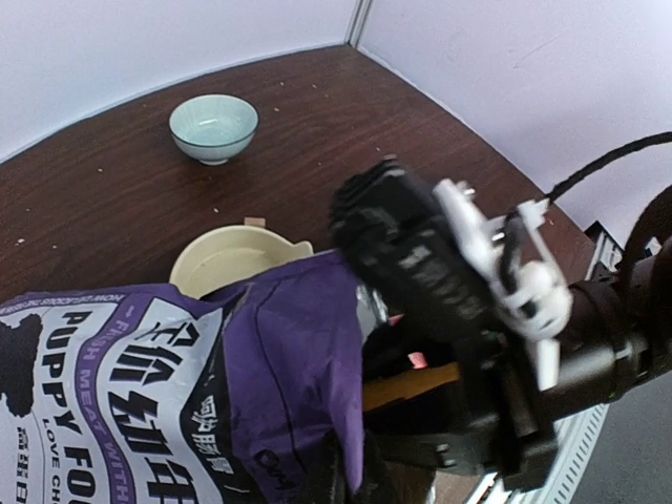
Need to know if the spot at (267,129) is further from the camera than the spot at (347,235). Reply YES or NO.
YES.
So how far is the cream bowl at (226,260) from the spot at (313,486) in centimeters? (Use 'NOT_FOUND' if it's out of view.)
28.0cm.
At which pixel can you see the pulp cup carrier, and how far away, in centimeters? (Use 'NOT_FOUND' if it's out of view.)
NOT_FOUND
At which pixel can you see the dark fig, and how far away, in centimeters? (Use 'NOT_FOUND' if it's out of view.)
NOT_FOUND
